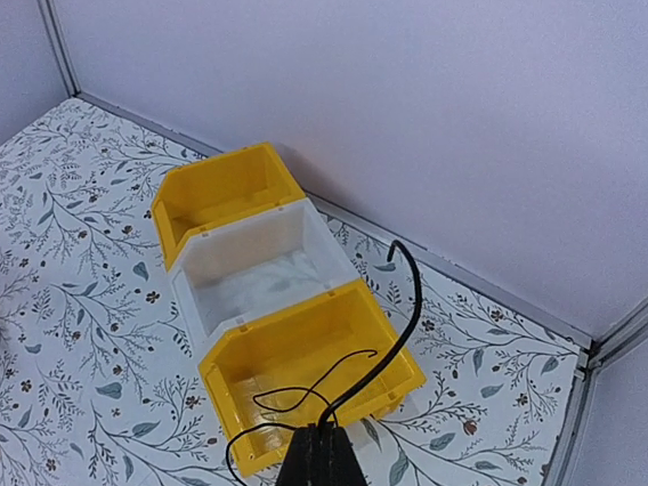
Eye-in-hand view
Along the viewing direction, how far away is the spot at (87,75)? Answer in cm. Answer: The depth is 72.4 cm.
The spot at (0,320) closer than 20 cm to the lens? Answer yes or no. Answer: no
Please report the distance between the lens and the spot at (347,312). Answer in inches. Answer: The depth is 15.4 in.
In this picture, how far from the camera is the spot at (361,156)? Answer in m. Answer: That's 0.476 m.
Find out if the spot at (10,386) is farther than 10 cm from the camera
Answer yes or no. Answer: yes
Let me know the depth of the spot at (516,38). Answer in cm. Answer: Close to 27.8 cm.
